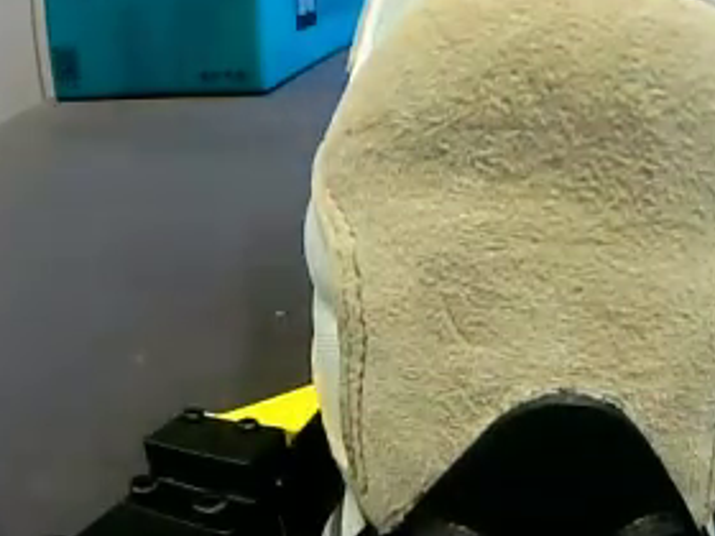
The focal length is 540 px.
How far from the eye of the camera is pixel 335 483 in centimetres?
10.4

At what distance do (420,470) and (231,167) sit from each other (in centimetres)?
28.0

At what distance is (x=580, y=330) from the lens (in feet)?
0.217

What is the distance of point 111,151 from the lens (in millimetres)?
375

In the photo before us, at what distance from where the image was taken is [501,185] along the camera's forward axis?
0.217 feet

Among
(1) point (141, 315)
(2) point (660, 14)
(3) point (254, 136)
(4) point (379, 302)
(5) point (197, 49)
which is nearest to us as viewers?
(2) point (660, 14)

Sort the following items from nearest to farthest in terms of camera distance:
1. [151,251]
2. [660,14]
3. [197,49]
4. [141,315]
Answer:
1. [660,14]
2. [141,315]
3. [151,251]
4. [197,49]

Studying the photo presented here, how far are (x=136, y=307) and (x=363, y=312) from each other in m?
0.163

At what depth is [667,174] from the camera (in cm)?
5.9

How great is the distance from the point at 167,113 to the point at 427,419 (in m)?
0.439

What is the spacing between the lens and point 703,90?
0.054m

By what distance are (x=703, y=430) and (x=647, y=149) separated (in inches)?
1.66

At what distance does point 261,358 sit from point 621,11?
0.154 meters

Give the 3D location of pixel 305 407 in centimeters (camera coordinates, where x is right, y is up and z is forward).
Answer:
(-1.2, -2.9, 11.0)

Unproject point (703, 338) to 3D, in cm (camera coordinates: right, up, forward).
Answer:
(4.6, -1.1, 6.2)

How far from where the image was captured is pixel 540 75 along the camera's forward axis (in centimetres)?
6.0

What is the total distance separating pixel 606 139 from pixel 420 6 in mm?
30

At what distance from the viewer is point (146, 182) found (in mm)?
318

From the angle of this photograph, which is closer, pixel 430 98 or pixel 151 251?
pixel 430 98

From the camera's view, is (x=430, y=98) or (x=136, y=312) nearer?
(x=430, y=98)

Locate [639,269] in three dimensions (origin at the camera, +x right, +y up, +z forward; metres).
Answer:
(0.036, -0.001, 0.063)

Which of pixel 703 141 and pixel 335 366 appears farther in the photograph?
pixel 335 366

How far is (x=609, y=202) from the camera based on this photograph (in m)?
0.062
